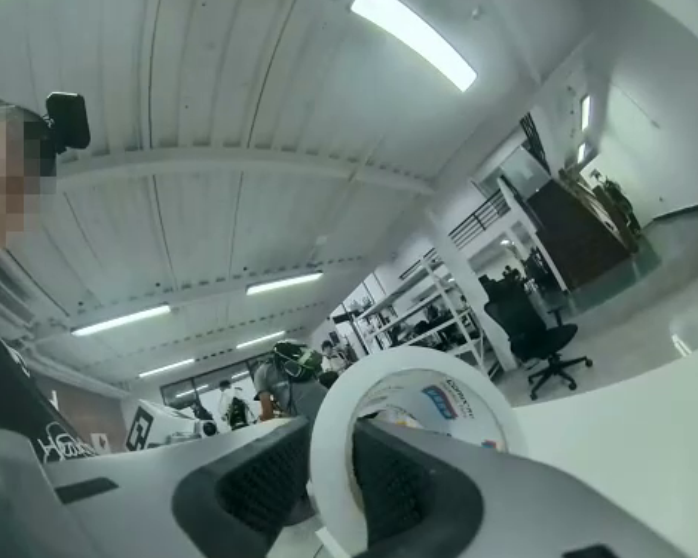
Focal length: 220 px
(1) Let me know whether point <146, 356> is farther from the camera than 4.4 m. True or false?
Solution: false
(2) Let me know whether point <143, 342> is farther from the camera than 0.98 m. True or false?
Solution: true
(3) Let me know whether point <354, 98> is farther from the camera than 3 m. True or false?
Solution: false
